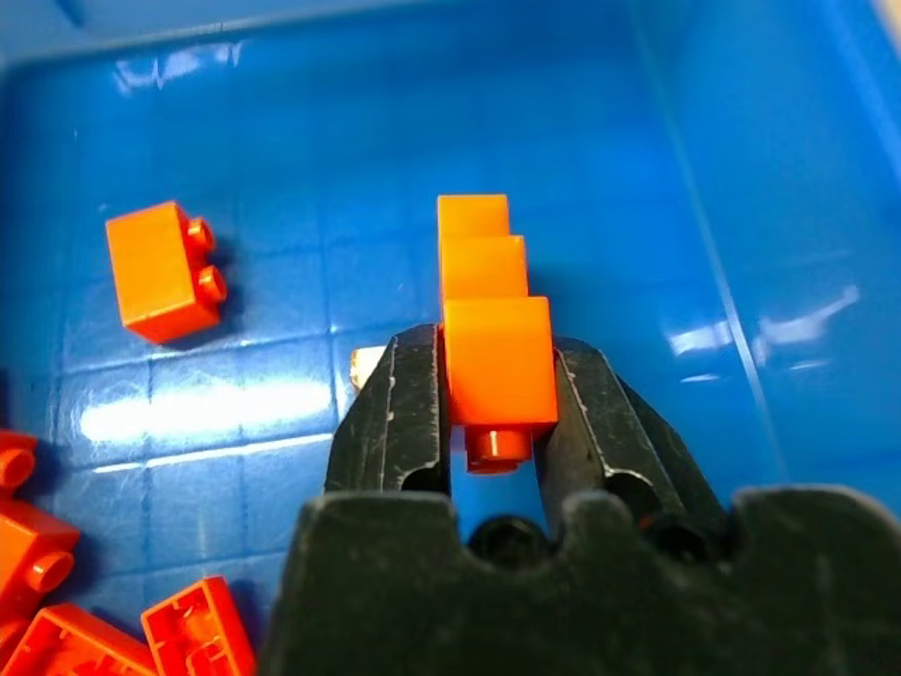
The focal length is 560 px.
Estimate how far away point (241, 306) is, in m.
0.151
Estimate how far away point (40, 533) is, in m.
0.121
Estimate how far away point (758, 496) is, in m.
0.058
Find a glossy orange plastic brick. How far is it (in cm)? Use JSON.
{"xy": [171, 295], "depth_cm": 13.6}
